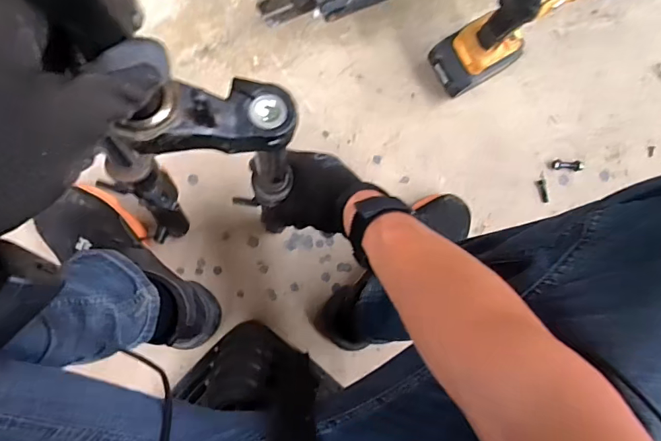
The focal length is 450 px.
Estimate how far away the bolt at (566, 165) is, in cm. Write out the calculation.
Opposite edges: (549, 164), (584, 166)
True size: about 5.7 cm
Apparent size = sqrt((584 - 549)^2 + (166 - 164)^2) = 35 px
Distance from the camera = focal length * true size / apparent size = 450 * 5.7 / 35 = 73.3 cm
